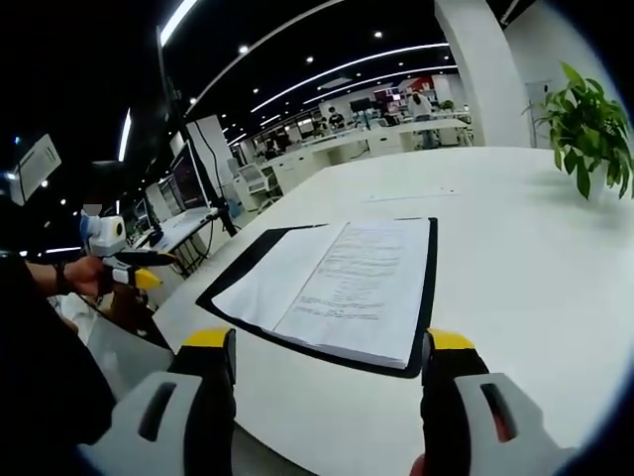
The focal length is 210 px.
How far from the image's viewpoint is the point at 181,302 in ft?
1.471

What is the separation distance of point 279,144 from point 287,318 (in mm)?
5146

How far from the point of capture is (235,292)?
0.398 m

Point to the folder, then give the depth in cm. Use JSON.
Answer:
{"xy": [426, 298], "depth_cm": 24.1}

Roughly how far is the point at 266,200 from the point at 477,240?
352.3 centimetres

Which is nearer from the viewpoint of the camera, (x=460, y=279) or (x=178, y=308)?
(x=460, y=279)

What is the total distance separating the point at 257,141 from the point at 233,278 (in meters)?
5.663

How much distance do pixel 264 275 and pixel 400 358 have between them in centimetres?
31.7

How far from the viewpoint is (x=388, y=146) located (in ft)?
6.947

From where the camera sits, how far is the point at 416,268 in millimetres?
285

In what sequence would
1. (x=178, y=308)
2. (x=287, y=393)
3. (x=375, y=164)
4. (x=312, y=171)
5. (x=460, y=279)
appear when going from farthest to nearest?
(x=312, y=171) → (x=375, y=164) → (x=178, y=308) → (x=460, y=279) → (x=287, y=393)

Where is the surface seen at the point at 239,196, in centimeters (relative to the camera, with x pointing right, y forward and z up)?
(-159.3, 361.1, 86.0)

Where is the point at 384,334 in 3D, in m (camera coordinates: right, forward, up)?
(0.067, 0.212, -0.103)

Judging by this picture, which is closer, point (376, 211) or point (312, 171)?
point (376, 211)

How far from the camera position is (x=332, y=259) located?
0.378 meters

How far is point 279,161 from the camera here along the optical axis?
288.6cm

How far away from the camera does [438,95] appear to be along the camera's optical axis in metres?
4.809

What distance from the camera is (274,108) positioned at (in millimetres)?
4875
